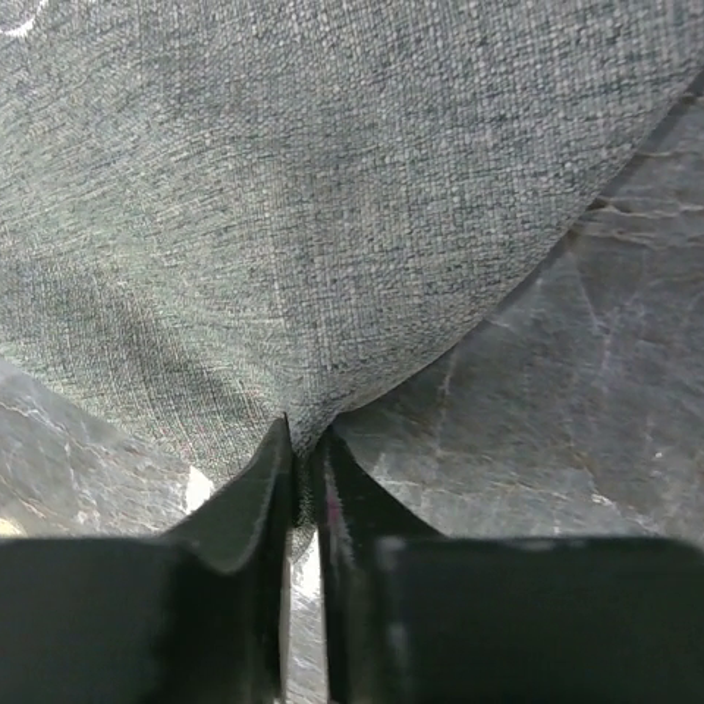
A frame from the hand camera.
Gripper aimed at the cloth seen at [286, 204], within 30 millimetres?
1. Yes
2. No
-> 2
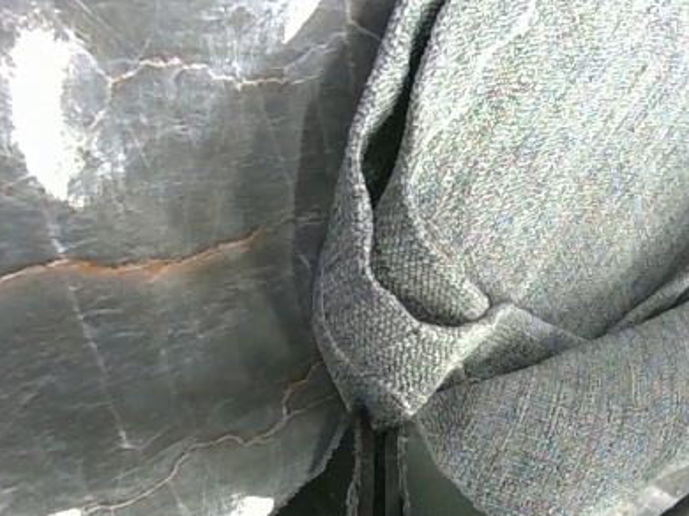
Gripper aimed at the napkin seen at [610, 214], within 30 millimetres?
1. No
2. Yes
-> 1
